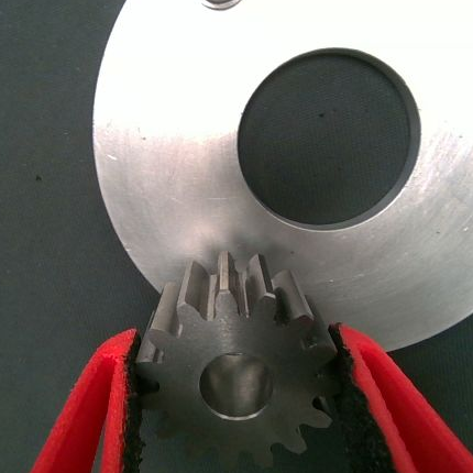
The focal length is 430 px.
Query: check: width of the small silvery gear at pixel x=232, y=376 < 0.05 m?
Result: yes
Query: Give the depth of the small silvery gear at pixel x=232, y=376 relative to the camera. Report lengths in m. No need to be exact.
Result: 0.09
